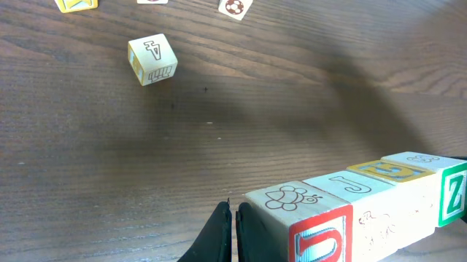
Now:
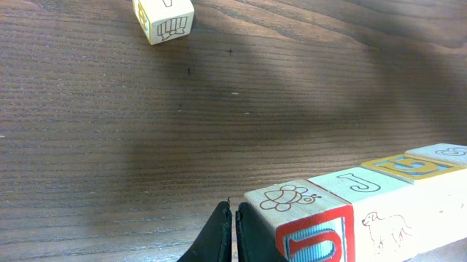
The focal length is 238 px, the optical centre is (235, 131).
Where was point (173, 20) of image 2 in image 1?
[161, 69]
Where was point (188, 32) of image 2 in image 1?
[172, 75]
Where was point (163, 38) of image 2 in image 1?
[152, 81]
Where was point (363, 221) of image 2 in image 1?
moved
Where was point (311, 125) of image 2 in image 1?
[271, 146]
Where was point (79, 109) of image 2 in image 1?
[85, 139]
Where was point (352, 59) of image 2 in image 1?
[302, 92]
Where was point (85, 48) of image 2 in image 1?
[88, 90]
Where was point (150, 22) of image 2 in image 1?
[144, 71]
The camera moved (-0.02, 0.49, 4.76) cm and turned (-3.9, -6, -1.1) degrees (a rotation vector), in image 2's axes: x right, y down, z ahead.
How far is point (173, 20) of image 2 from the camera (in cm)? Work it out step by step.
Same point in image 1: (161, 69)
Lens distortion: small
With the camera's turn undone = (161, 69) rotated by (3.9, 6, 1.1) degrees = (188, 52)
Parallax in y = 52 - 20 = 32 px
Pixels from centre = 52 - 131 = -79 px
Depth = (focal length * move down - pixels from centre * move ahead) / parallax = (238 * 0.49 - (-79) * 4.76) / 32 = (116.62 - (-376.04)) / 32 = 492.66 / 32 = 15.4 cm
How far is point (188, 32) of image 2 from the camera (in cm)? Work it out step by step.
Same point in image 1: (172, 75)
Lens distortion: small
With the camera's turn undone = (172, 75) rotated by (3.9, 6, 1.1) degrees = (198, 58)
Parallax in y = 58 - 32 = 26 px
Pixels from centre = 58 - 131 = -73 px
Depth = (focal length * move down - pixels from centre * move ahead) / parallax = (238 * 0.49 - (-73) * 4.76) / 26 = (116.62 - (-347.48)) / 26 = 464.1 / 26 = 17.9 cm
